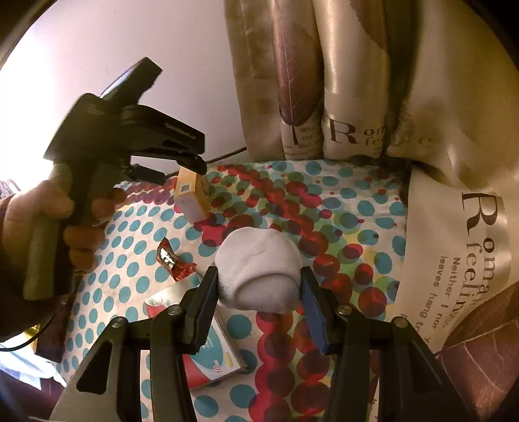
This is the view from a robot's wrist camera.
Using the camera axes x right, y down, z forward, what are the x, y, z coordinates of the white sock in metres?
(0.000, 0.024, 0.106)

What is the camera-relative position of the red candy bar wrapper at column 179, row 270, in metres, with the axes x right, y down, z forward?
(-0.087, 0.054, 0.202)

